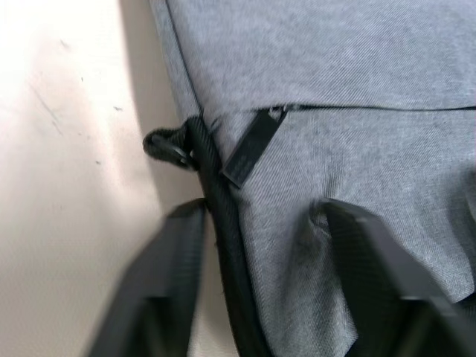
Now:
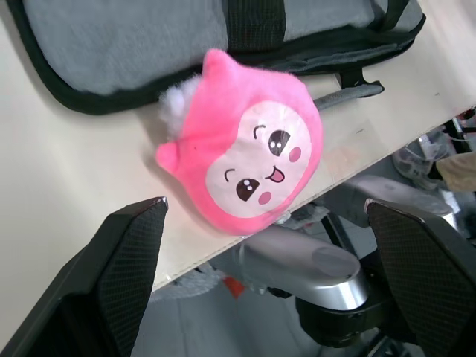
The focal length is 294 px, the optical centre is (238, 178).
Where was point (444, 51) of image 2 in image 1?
out of view
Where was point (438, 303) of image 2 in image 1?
on the gripper
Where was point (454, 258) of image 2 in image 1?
on the gripper
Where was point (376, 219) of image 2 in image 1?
on the gripper
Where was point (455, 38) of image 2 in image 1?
out of view
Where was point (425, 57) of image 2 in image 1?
out of view
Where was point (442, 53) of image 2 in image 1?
out of view
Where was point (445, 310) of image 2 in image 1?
on the gripper
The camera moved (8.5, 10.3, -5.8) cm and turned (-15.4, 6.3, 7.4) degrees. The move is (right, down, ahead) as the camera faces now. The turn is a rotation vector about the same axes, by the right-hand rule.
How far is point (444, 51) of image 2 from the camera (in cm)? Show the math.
In image 1: out of view, so can't triangulate
Estimated depth ≈ 36.0 cm
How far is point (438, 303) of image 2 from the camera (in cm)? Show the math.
In image 1: it moves with the camera, so can't triangulate
Estimated depth ≈ 6.7 cm
